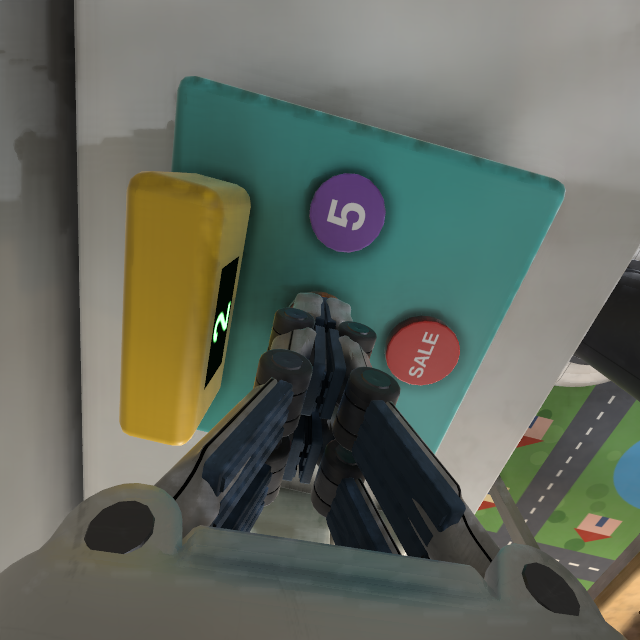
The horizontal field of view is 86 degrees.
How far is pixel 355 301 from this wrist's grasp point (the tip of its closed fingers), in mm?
51

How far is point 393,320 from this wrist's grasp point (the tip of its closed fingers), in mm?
61

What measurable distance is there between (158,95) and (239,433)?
0.252m

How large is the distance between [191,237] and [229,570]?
10.5 cm

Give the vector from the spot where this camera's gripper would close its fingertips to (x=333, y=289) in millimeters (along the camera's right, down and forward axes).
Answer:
(11, -33, 34)

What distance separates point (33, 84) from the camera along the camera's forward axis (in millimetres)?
221

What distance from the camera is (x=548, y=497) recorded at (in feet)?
4.196

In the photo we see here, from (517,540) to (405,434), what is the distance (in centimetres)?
128.2

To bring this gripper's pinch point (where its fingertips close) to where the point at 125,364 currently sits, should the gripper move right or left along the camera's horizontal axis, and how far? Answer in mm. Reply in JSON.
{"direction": "left", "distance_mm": 78}

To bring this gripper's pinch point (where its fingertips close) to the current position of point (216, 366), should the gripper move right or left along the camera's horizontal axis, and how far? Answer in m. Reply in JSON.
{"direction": "left", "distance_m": 0.049}

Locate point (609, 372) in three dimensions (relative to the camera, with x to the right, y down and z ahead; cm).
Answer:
(41.7, 7.6, 49.2)

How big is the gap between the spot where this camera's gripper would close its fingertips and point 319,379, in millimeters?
48

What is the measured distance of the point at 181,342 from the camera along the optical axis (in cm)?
13.7

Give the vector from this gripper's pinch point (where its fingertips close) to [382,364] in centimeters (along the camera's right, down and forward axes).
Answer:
(4.0, 0.9, 5.0)

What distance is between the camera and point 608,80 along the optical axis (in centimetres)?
21.1

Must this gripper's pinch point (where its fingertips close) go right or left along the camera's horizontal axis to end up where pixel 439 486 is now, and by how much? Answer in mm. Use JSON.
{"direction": "right", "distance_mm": 27}

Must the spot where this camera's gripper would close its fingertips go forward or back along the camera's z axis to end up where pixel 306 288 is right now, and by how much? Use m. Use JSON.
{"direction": "forward", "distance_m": 0.035}

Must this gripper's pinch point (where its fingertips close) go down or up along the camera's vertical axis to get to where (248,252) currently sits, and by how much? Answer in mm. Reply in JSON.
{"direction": "up", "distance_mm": 52}

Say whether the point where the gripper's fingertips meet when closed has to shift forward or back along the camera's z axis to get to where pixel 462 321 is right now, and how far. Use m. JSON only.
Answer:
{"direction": "forward", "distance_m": 0.038}

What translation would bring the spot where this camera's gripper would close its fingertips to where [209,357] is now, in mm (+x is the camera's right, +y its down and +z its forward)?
(-46, 0, 6)
